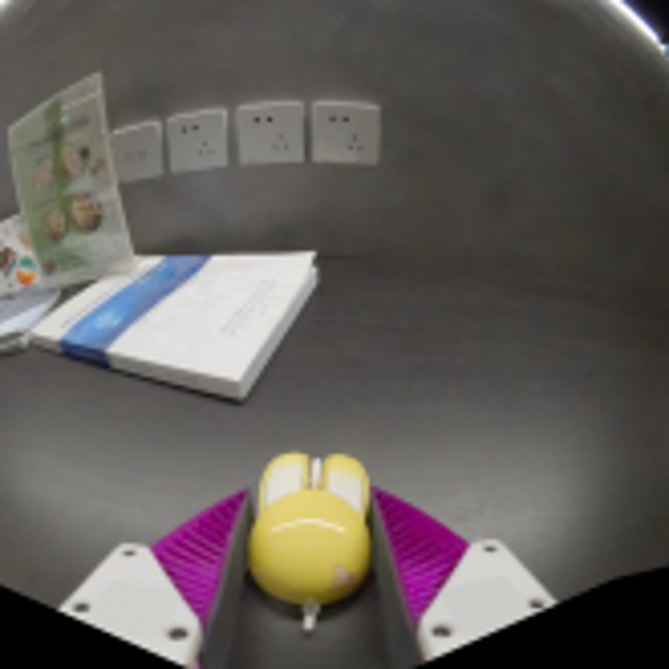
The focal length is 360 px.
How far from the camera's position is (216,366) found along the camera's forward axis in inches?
8.59

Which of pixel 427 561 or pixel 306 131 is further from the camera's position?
pixel 306 131

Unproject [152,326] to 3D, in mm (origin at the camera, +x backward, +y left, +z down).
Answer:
(-258, 145, -8)

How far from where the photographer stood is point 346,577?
108 millimetres

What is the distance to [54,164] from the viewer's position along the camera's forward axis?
0.258 metres

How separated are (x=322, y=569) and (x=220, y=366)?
14.6 cm

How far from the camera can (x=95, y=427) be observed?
188 mm

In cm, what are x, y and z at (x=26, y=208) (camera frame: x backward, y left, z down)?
(-27.7, 35.9, -16.2)

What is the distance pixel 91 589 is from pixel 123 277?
35.3cm

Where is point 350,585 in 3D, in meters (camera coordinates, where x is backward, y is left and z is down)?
(-0.110, -0.009, 0.094)

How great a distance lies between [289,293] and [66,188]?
282mm

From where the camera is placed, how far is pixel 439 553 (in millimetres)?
96

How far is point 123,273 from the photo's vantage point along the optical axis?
0.346m

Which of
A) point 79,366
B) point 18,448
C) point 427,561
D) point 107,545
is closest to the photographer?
point 427,561

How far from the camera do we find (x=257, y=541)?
11.4 cm

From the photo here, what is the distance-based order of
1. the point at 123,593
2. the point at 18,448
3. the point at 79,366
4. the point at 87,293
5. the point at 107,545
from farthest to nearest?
the point at 87,293
the point at 79,366
the point at 18,448
the point at 107,545
the point at 123,593

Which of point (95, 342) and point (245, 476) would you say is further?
point (95, 342)

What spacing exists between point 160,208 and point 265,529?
1.328ft

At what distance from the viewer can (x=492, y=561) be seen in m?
0.081

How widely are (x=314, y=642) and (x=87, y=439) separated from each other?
0.590 feet

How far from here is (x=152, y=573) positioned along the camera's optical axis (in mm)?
72

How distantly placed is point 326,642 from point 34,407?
0.257 m

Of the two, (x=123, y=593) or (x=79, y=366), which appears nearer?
(x=123, y=593)
